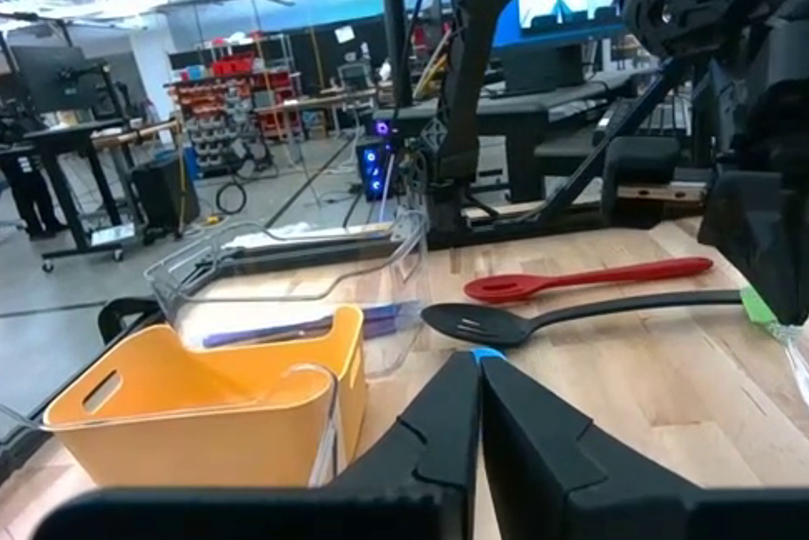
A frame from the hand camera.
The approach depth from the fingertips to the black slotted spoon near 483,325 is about 36.4 cm.
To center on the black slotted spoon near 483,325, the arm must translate right.
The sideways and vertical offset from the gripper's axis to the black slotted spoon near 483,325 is 4.1 cm right and 15.8 cm down.
